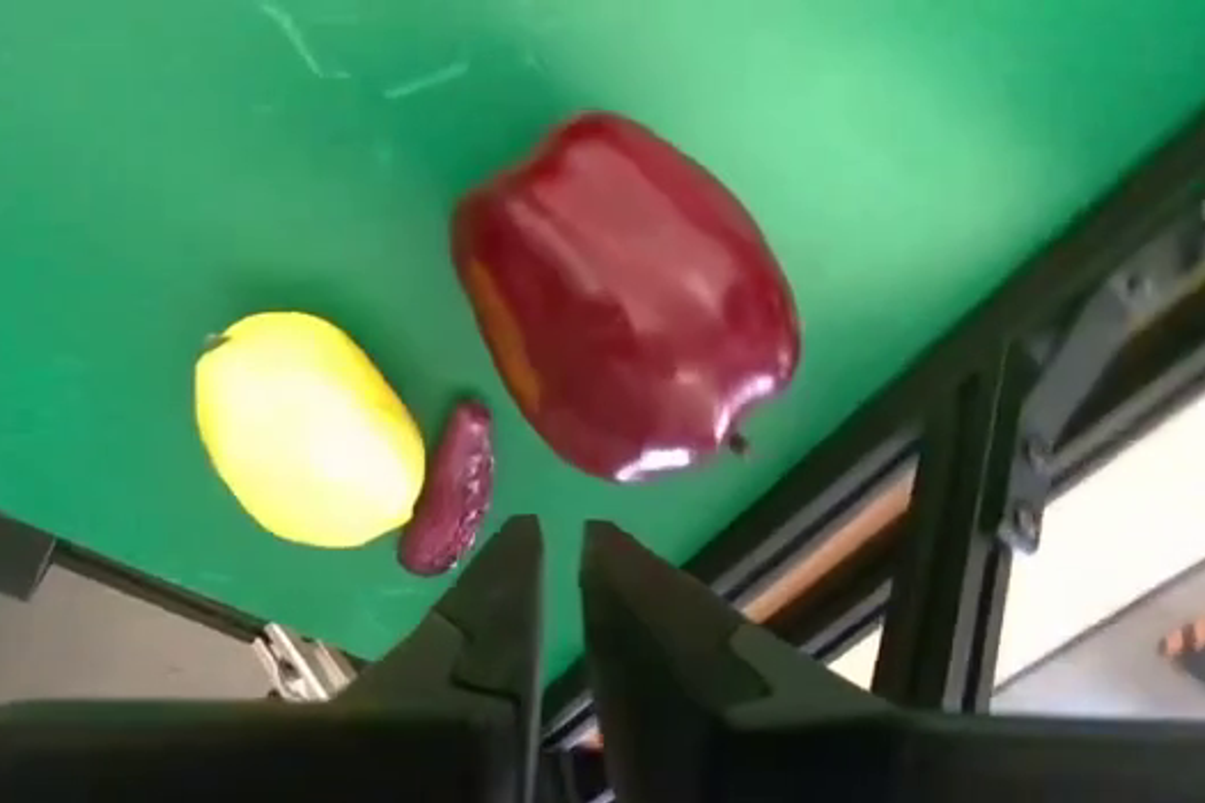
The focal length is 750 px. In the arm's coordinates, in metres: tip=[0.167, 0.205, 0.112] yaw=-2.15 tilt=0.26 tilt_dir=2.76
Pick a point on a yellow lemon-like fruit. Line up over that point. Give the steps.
Yellow lemon-like fruit: at (306, 430)
Going straight down, the gripper lands at: (533, 343)
Error right in the picture ≈ -0.053 m
Error up in the picture ≈ -0.028 m
Picture right, in the arm's axes = (cos(yaw), sin(yaw)) = (cos(-2.15), sin(-2.15)) = (-0.547, -0.837)
Picture up, in the arm's axes = (-sin(yaw), cos(yaw)) = (0.837, -0.547)
Move = error right * picture right + error up * picture up = -0.053 * (-0.547, -0.837) + (-0.028) * (0.837, -0.547) = (0.006, 0.060) m
New position = tip + move = (0.167, 0.205) + (0.006, 0.060) = (0.173, 0.265) m
Length of the move = sqrt(0.006^2 + 0.060^2) = 0.060 m
Lined up before the move (within 0.02 m)? 0.060 >= 0.02, so no
